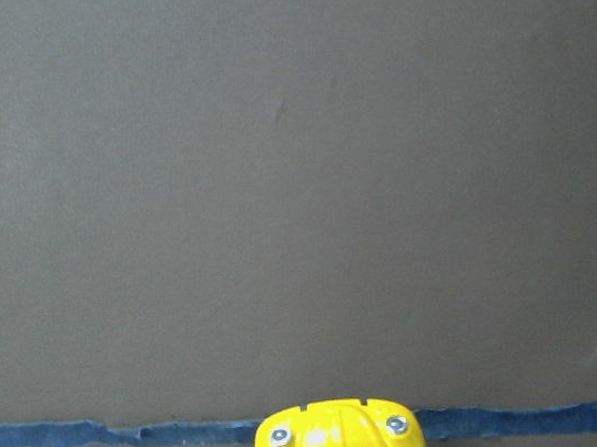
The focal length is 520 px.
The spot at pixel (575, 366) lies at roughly 16.9 centimetres from the camera.
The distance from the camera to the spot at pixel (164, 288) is 17.8 centimetres.
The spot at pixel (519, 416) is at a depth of 16.9 centimetres.
